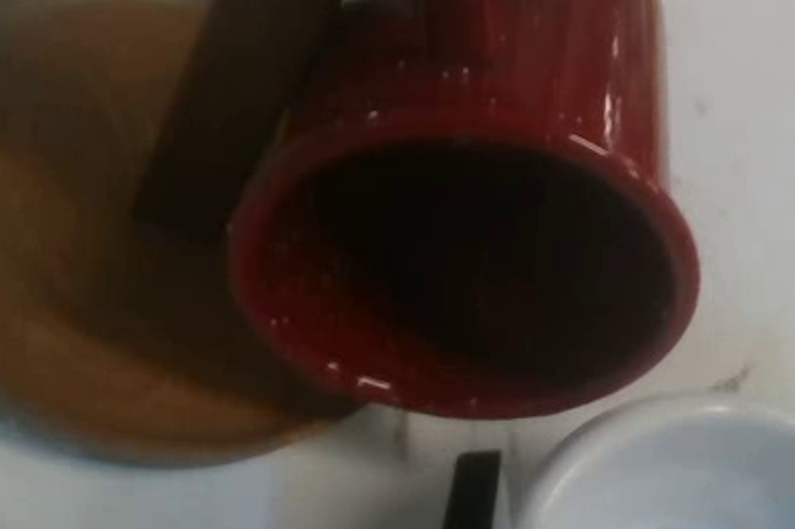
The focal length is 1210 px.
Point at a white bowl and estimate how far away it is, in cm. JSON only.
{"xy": [703, 523], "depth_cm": 31.6}
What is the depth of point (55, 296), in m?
0.292
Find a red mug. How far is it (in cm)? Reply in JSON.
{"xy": [461, 240], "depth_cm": 31.9}
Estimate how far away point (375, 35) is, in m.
0.249
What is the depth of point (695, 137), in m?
0.445
